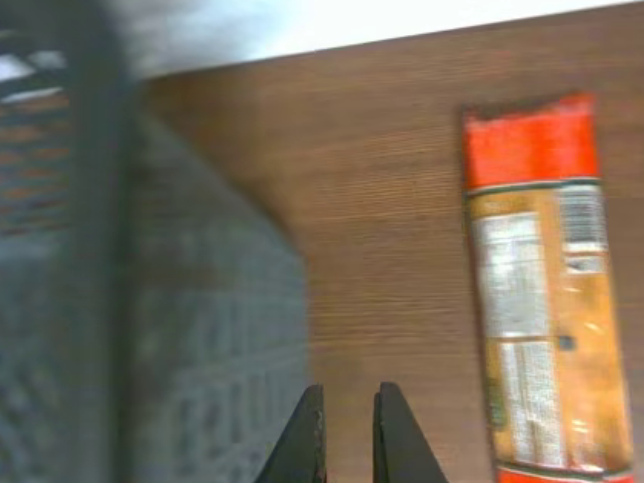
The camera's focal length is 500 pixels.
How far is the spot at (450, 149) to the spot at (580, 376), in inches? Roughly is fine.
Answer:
7 inches.
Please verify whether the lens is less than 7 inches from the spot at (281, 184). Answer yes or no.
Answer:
No.
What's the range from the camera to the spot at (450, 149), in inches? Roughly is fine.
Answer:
15 inches.
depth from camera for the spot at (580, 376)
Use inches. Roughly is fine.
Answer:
12 inches.
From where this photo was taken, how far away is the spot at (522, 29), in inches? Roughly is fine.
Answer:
15 inches.
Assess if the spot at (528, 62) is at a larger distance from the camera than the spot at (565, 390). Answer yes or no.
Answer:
Yes.
